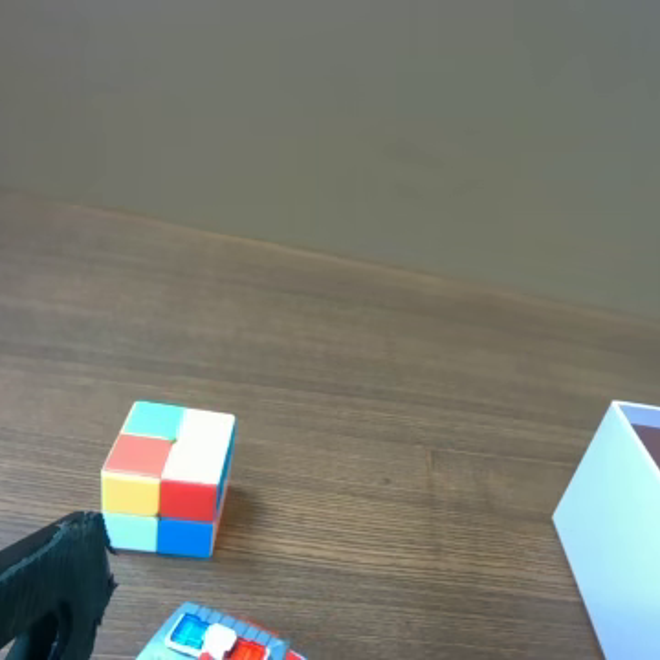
[request] Depth to the cube near (169,459), please.
[reply] 0.262 metres
[request] Do we move right or left to line up with the cube near (169,459)?
[reply] Left
